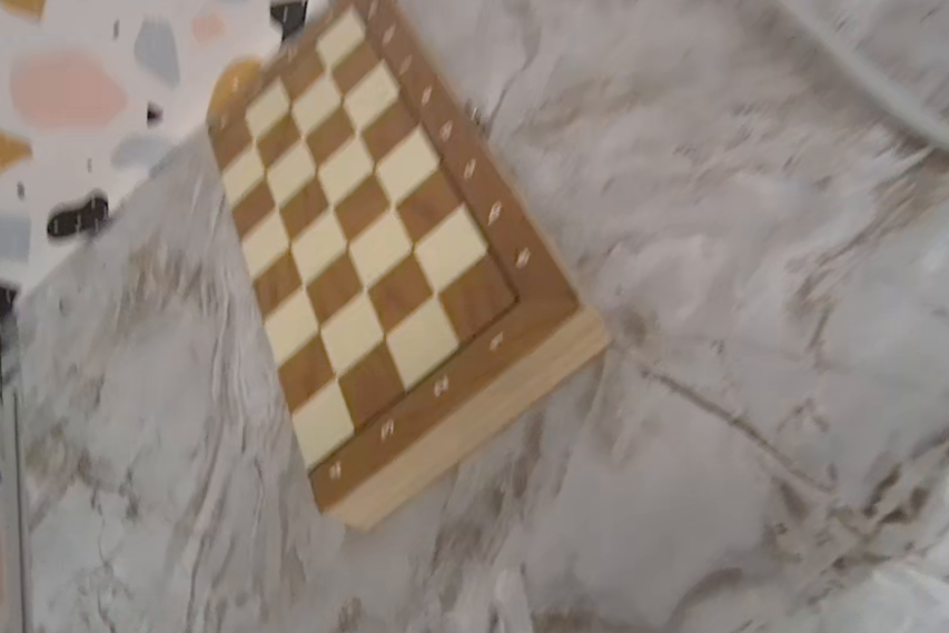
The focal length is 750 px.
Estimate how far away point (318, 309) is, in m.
0.299
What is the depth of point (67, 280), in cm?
46.9
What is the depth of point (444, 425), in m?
0.252
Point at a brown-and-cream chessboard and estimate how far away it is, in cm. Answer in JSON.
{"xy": [385, 235], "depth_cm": 29.6}
